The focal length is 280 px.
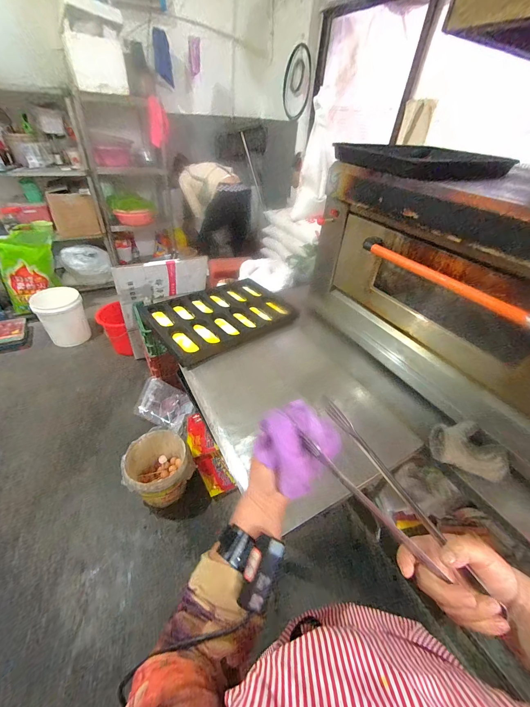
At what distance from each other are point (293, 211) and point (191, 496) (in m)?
2.115

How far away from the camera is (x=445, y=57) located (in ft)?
5.122

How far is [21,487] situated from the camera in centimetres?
133.1

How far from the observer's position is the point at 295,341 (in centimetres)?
123.5

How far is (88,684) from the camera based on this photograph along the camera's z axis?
90.2 centimetres

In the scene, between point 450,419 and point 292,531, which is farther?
point 450,419

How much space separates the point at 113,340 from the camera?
2.056 m

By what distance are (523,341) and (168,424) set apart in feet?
5.309

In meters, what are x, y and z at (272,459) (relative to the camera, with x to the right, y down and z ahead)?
(0.010, 0.139, 0.363)

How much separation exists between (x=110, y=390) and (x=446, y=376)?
1963mm

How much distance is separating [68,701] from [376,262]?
1.784m

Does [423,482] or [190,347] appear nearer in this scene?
[190,347]

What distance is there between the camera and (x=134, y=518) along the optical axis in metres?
1.203

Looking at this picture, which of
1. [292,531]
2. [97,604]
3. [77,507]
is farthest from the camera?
[77,507]

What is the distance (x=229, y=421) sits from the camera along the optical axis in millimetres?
841

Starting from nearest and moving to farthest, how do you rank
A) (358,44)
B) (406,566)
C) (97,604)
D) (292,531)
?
(406,566) < (292,531) < (97,604) < (358,44)

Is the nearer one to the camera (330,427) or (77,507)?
(330,427)

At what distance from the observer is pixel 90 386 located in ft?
6.137

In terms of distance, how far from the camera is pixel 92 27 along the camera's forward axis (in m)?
1.755

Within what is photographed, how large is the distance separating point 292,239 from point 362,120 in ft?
2.939

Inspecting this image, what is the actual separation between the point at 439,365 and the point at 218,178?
2245 mm

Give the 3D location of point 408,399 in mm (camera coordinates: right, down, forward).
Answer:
(544, 176, 1044)

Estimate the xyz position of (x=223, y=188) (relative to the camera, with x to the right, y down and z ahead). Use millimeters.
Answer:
(-334, -1319, 2197)
